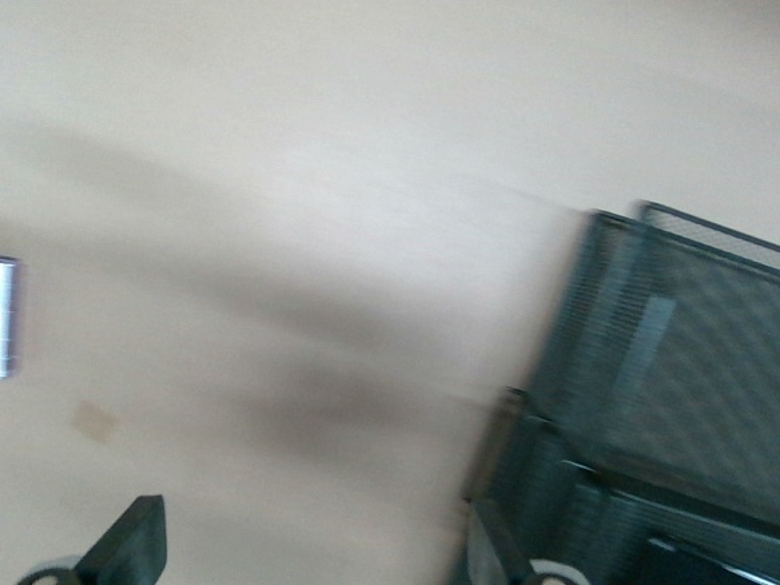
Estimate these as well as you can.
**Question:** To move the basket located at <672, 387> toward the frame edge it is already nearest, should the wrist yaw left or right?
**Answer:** Left

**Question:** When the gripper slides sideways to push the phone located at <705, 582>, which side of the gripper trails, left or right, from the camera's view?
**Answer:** Left

